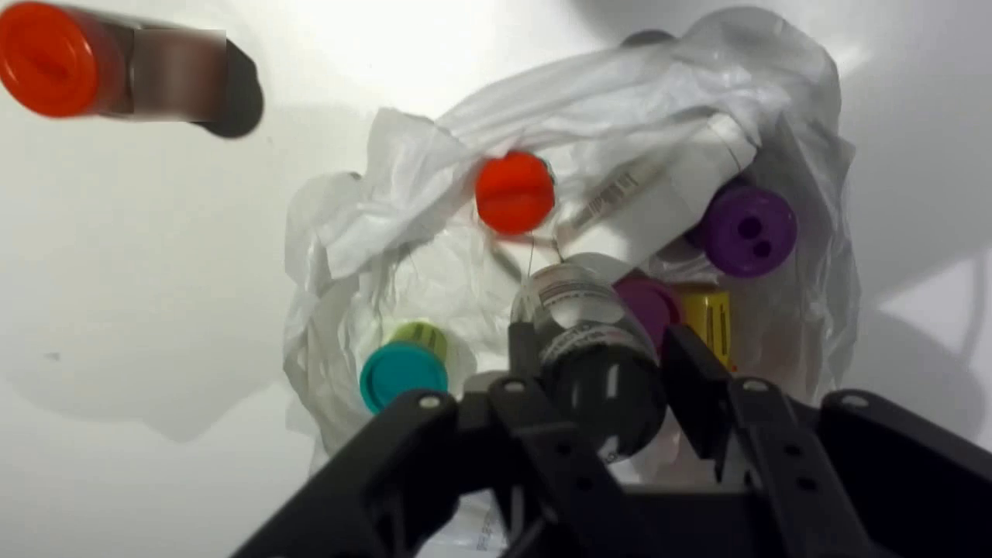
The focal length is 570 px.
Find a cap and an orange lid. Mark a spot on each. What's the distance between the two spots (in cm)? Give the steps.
Cap: pixel (401, 369), depth ≈ 32.7 cm
Orange lid: pixel (514, 184), depth ≈ 29.7 cm
Gap across the image ≈ 12.0 cm
Depth gap = 32.7 - 29.7 = 3.0 cm
Straight-line distance = √(gap across the image² + depth gap²) = √(12.0² + 3.0²) = 12.4 cm
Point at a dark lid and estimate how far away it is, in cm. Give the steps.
Position in the image: (604, 380)
Edge pixels: (575, 351), (653, 438)
Apparent span = √((653 - 575)² + (438 - 351)²) = 117 px
Real span ≈ 3.4 cm
Depth = focal length × real span / apparent span = 570 × 3.4 / 117 = 16.6 cm
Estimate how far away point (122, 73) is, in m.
0.241
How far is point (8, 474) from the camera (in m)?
0.443
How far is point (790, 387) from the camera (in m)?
0.355
